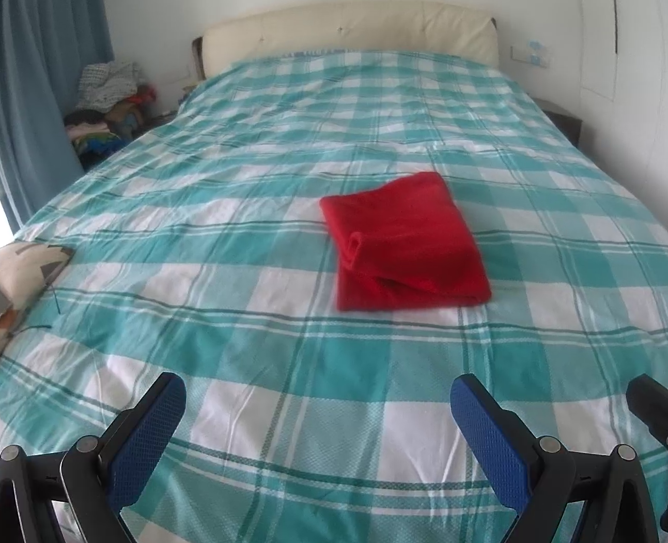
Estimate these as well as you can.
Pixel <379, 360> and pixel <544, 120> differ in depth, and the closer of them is pixel <379, 360>.
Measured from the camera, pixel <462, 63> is 120.6 cm away.
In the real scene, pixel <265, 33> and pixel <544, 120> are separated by 139.2 cm, point to point.
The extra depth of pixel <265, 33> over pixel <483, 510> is 114.3 cm.
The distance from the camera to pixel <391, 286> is 35.6 cm.
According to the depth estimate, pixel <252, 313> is 36.4 cm from the camera.
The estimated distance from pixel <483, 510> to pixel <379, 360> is 17.6 cm.
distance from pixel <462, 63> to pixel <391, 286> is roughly 143.9 cm
